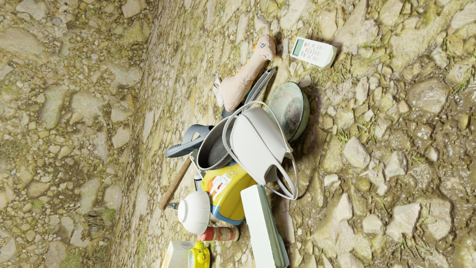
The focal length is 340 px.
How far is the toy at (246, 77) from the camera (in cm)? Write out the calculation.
Endpoints: (273, 38), (223, 102)
True size ≈ 24.7 cm
Size in pixels = √((273 - 223)² + (102 - 38)²) = 81 px
Depth = focal length × true size / size in pixels = 340 × 24.7 / 81 = 103.7 cm
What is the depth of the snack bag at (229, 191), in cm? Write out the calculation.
Endpoints: (235, 162), (215, 218)
True size ≈ 16.7 cm
Size in pixels = √((235 - 215)² + (218 - 162)²) = 59 px
Depth = focal length × true size / size in pixels = 340 × 16.7 / 59 = 96.2 cm
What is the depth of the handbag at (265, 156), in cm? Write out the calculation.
Endpoints: (247, 103), (295, 199)
True size ≈ 24.7 cm
Size in pixels = √((295 - 247)² + (199 - 103)²) = 107 px
Depth = focal length × true size / size in pixels = 340 × 24.7 / 107 = 78.5 cm
